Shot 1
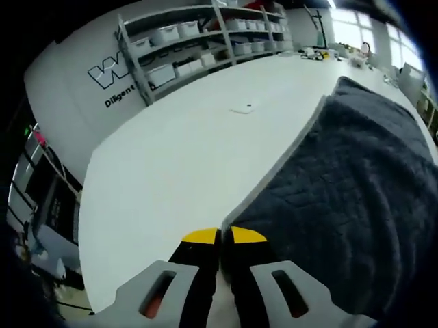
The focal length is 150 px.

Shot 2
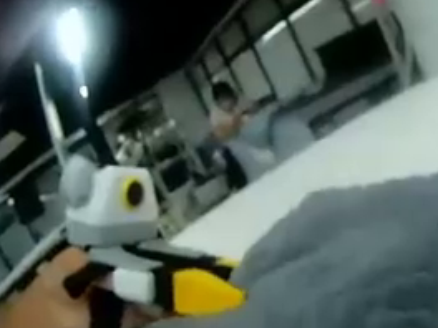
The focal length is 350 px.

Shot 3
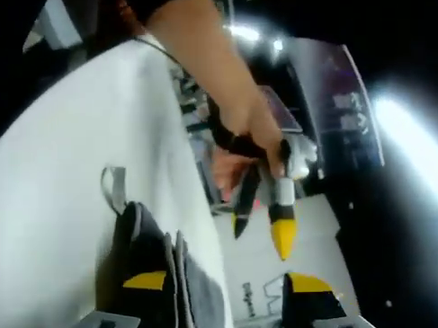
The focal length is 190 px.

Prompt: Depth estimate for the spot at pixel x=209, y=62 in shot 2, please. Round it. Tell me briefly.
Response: Approximately 596 centimetres.

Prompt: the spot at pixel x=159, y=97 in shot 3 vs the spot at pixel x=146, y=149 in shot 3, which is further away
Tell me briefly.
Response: The spot at pixel x=159, y=97 in shot 3, by depth.

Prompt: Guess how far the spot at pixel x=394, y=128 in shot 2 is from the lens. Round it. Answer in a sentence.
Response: That's 52 centimetres.

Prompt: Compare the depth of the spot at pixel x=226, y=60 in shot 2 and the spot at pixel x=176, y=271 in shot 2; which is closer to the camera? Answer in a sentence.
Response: The spot at pixel x=176, y=271 in shot 2 is nearer.

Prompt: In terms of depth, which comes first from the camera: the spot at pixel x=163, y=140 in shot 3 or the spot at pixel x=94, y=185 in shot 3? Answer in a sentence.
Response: I'd say the spot at pixel x=94, y=185 in shot 3.

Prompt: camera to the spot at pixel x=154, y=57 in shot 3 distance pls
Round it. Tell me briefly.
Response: 32 centimetres.

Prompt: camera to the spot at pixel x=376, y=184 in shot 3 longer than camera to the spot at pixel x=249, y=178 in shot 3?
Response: Yes.

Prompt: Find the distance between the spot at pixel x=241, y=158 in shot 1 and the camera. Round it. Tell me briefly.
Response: 19 centimetres or so.

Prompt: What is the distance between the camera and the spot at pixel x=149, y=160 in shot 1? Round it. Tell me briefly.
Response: About 26 centimetres from the camera.

